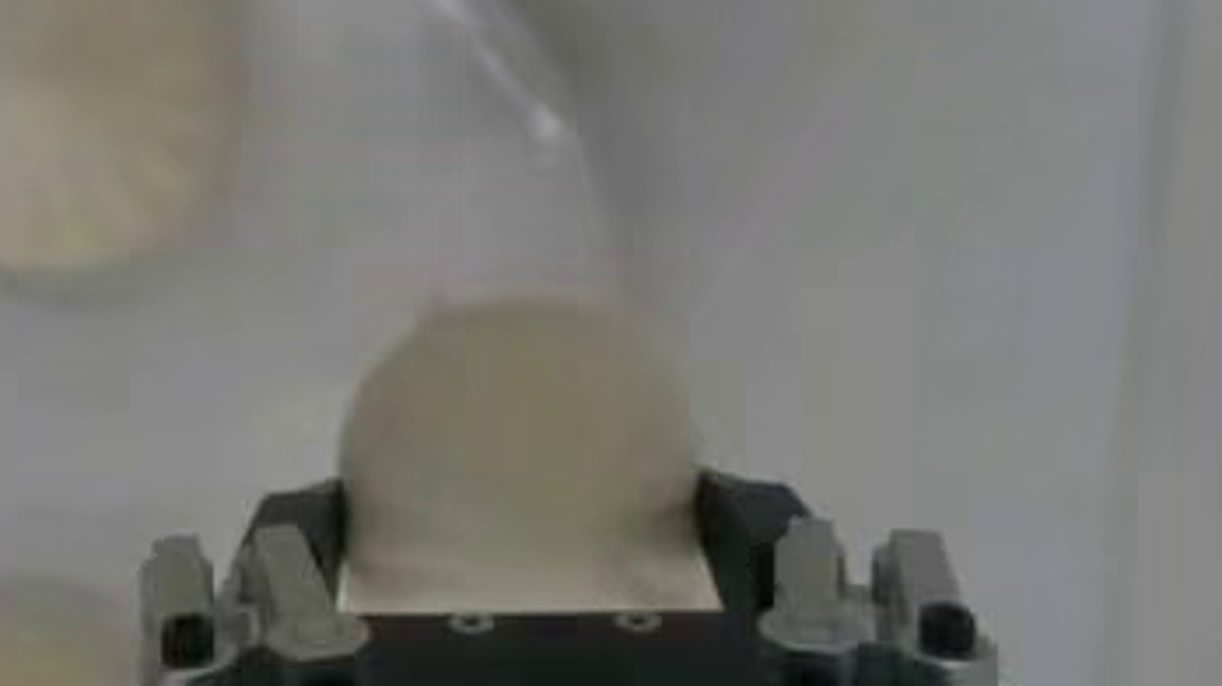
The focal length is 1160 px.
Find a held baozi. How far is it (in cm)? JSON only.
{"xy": [519, 449], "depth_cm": 22.3}
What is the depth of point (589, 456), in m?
0.224
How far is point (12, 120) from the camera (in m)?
0.263
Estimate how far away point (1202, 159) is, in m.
0.393
